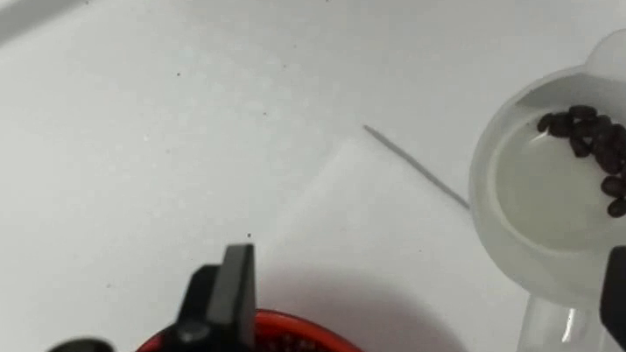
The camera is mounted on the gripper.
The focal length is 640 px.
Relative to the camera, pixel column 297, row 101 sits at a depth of 34 centimetres.
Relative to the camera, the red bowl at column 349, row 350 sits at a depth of 28 centimetres.
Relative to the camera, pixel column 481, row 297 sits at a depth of 32 centimetres.
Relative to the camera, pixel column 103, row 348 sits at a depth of 11 centimetres.
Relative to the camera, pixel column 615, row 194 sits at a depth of 29 centimetres.
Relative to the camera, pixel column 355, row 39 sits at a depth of 33 centimetres.
